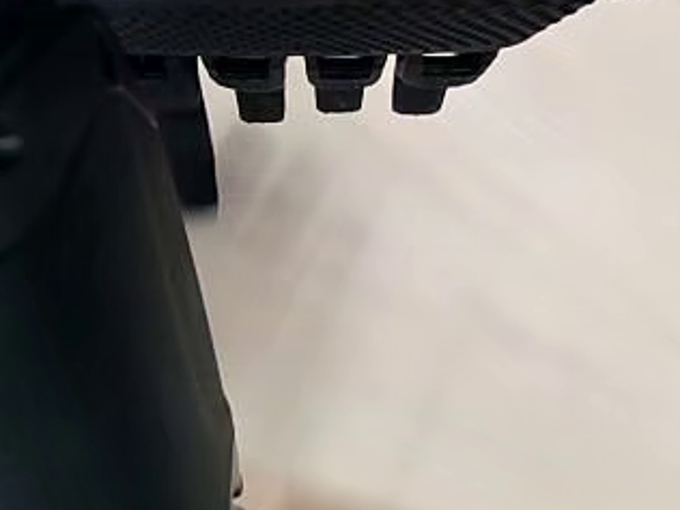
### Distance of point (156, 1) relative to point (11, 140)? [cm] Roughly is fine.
2 cm

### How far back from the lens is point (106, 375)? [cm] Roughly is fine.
5 cm

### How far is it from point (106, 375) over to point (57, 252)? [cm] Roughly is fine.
1 cm

